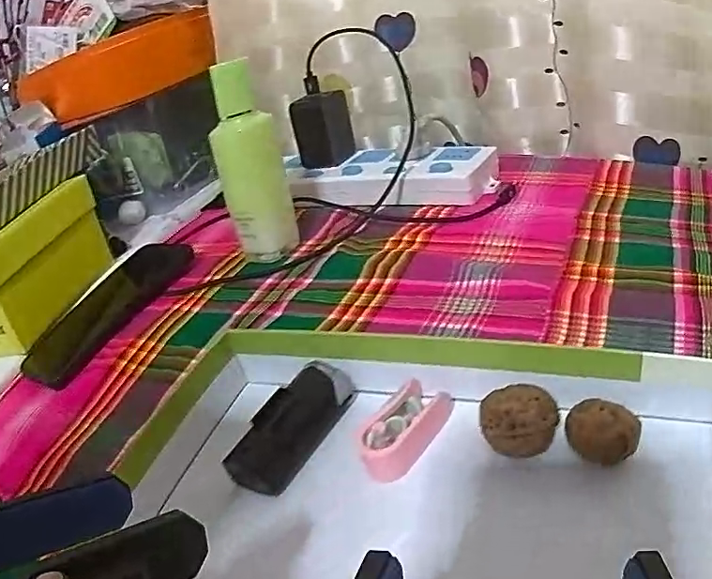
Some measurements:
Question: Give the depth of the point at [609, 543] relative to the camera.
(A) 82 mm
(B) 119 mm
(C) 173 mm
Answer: (C)

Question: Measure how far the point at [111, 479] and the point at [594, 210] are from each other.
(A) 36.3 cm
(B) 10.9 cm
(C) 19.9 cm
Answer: (A)

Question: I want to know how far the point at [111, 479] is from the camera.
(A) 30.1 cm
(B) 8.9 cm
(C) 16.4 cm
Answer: (C)

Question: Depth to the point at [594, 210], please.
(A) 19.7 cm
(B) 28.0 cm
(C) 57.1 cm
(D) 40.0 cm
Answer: (D)

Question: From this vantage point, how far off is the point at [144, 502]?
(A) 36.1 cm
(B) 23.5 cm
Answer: (B)

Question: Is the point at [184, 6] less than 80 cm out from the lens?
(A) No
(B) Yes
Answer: (B)

